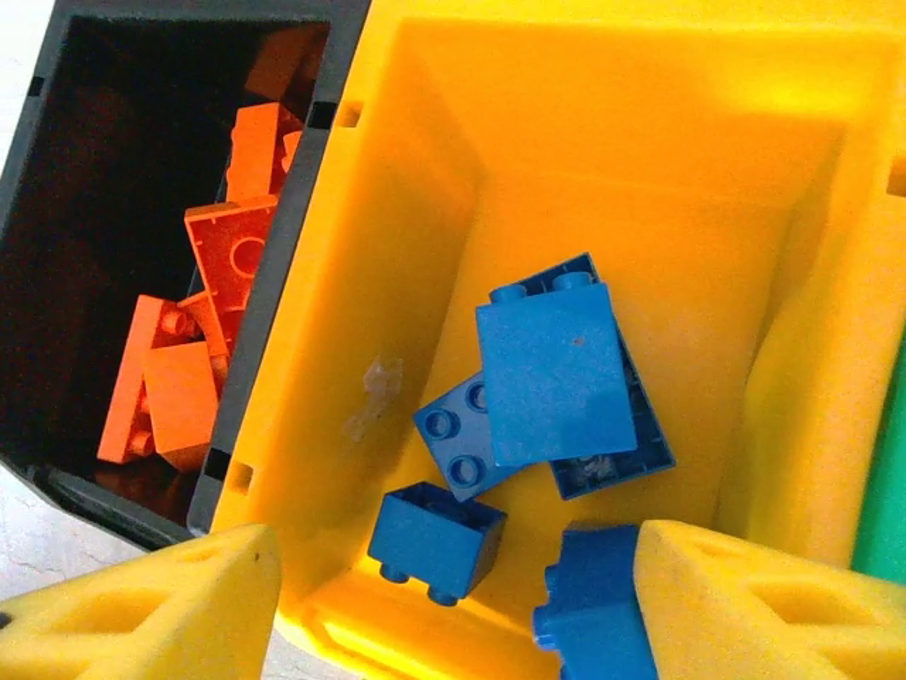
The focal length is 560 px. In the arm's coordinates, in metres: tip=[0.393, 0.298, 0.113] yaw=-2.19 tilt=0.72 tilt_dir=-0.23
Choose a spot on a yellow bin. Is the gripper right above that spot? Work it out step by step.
Yellow bin: pixel (425, 170)
Going straight down, the gripper lands at: (545, 503)
Offset right in the image ≈ -0.020 m
Offset up in the image ≈ 0.092 m
Image right, in the arm's axes = (cos(yaw), sin(yaw)) = (cos(-2.19), sin(-2.19)) = (-0.580, -0.814)
Image up, in the arm's axes = (-sin(yaw), cos(yaw)) = (0.814, -0.580)
Move = offset right * image right + offset up * image up = -0.020 * (-0.580, -0.814) + 0.092 * (0.814, -0.580) = (0.086, -0.037) m
New position = tip + move = (0.393, 0.298) + (0.086, -0.037) = (0.479, 0.261) m
Length of the move = sqrt(0.086^2 + (-0.037)^2) = 0.094 m
Lined up (within 0.02 m)? 0.094 >= 0.02, so no
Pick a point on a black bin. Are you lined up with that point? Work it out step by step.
Black bin: pixel (283, 218)
Going straight down, the gripper lands at: (545, 503)
Offset right in the image ≈ -0.047 m
Offset up in the image ≈ 0.072 m
Image right, in the arm's axes = (cos(yaw), sin(yaw)) = (cos(-2.19), sin(-2.19)) = (-0.580, -0.814)
Image up, in the arm's axes = (-sin(yaw), cos(yaw)) = (0.814, -0.580)
Move = offset right * image right + offset up * image up = -0.047 * (-0.580, -0.814) + 0.072 * (0.814, -0.580) = (0.086, -0.004) m
New position = tip + move = (0.393, 0.298) + (0.086, -0.004) = (0.479, 0.294) m
Length of the move = sqrt(0.086^2 + (-0.004)^2) = 0.086 m
Lined up (within 0.02 m)? 0.086 >= 0.02, so no
